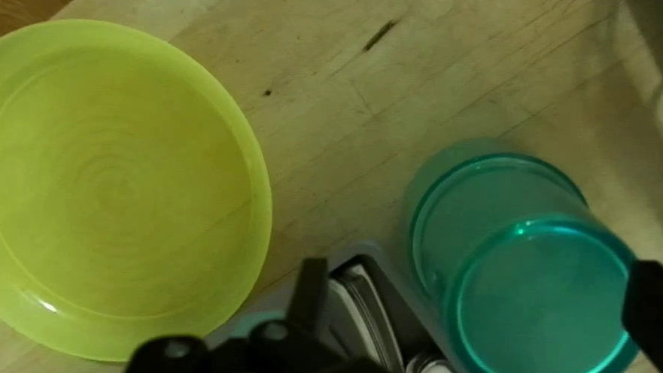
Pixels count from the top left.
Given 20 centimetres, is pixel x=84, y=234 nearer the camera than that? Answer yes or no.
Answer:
No
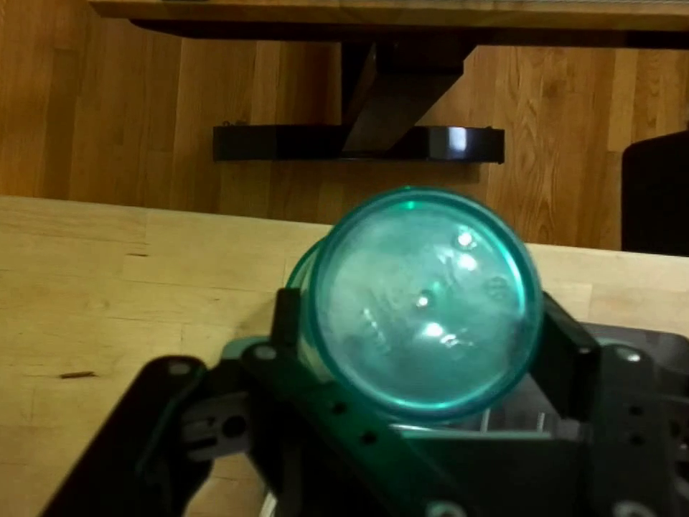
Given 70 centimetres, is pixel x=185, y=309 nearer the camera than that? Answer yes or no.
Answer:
Yes
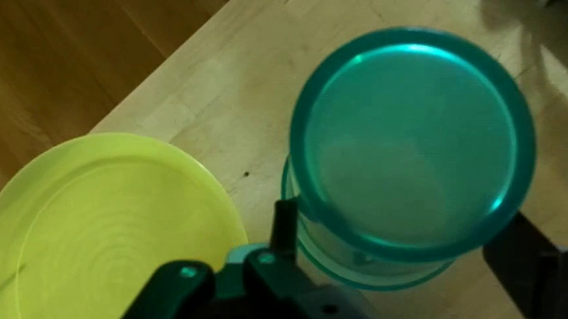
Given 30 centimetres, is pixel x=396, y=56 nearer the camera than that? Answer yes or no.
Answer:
Yes
